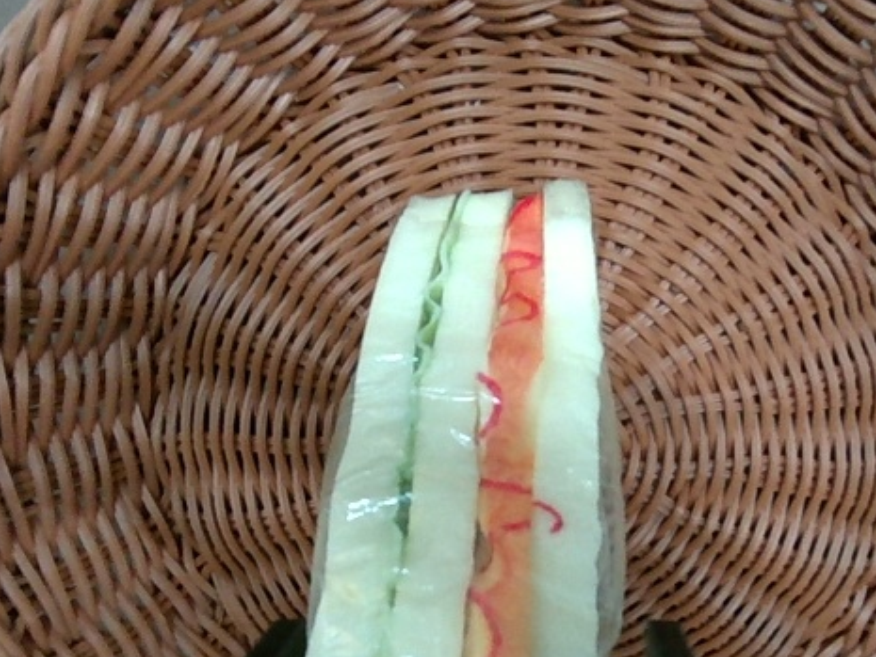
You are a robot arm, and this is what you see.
**Question:** Looking at this wrist-camera photo, should the end effector go up or down to be pointed right at the sandwich at <468, 537>? Return JSON.
**Answer:** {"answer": "up"}

**Question:** Estimate the distance from the camera to the sandwich at <468, 537>. Measure in inches. Return JSON.
**Answer:** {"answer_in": 5.0}

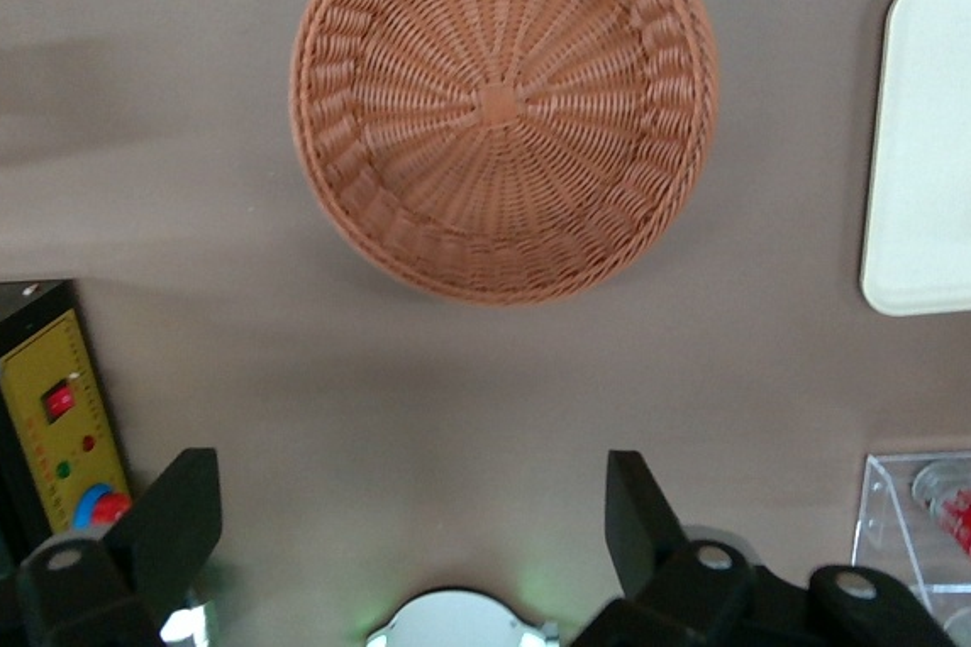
**Question:** Looking at this wrist-camera photo, should the end effector go up or down to be pointed right at the basket at <505, 90>? Return JSON.
**Answer:** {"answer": "up"}

**Question:** Estimate the distance from the camera to the basket at <505, 90>. Measure in inches. Return JSON.
**Answer:** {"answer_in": 19.2}

